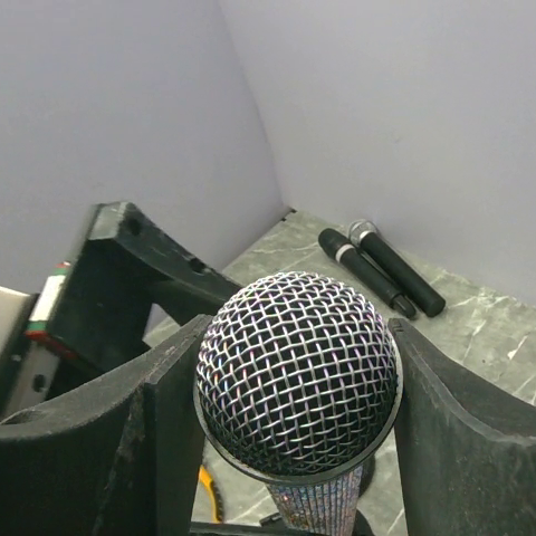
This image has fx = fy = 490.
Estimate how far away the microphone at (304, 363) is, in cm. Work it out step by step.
Actual span ≈ 4.8 cm
Endpoints: (259, 480), (337, 281)
Apparent span = √((337 − 259)² + (480 − 281)²) = 214 px
Depth = focal length × actual span / apparent span = 490 × 4.8 / 214 = 11.0 cm
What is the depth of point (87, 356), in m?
0.19
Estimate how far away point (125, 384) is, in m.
0.09
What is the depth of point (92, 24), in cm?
63.3
